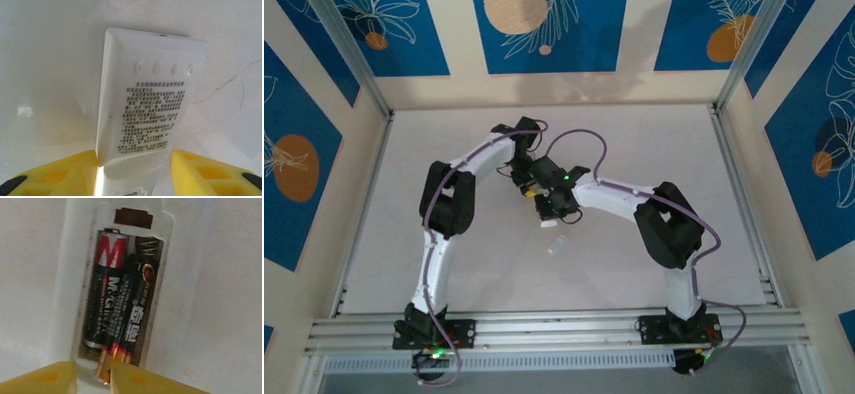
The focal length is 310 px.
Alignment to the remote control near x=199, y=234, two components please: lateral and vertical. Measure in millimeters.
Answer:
34 mm to the right, then 36 mm up
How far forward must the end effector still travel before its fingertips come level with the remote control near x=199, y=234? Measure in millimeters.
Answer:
27 mm
